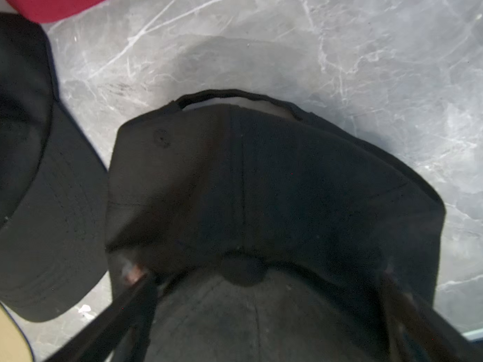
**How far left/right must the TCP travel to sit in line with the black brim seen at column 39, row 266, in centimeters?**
19.7 centimeters to the left

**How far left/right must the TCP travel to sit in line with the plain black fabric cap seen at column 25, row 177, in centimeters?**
17.9 centimeters to the left

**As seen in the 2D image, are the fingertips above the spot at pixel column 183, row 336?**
yes

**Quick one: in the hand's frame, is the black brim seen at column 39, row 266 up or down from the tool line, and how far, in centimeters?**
8.2 centimeters down

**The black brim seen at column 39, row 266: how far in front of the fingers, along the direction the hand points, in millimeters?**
approximately 75 millimeters

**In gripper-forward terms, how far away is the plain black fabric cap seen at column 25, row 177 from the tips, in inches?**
approximately 3.2 inches

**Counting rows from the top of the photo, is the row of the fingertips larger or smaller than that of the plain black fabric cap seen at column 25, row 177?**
larger

